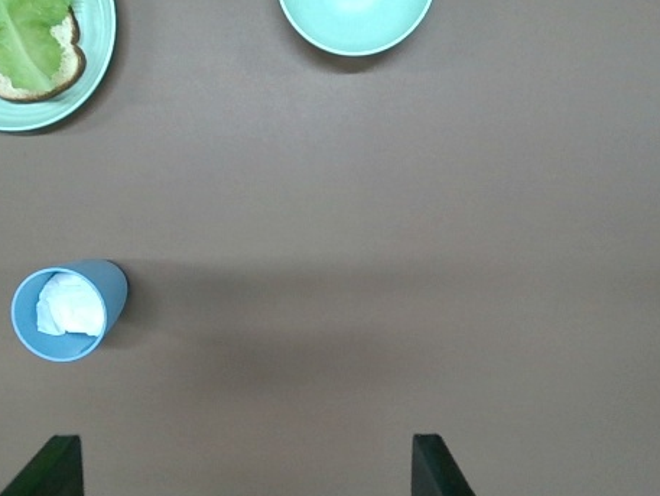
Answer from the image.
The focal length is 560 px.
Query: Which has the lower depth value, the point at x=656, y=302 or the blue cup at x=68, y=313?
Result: blue cup at x=68, y=313
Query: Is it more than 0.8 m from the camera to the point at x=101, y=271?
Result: Nope
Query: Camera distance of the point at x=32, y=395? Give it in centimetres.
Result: 55.9
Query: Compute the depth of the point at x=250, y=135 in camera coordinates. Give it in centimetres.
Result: 53.1
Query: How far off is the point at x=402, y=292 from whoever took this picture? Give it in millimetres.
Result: 568
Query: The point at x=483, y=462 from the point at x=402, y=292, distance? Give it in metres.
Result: 0.204
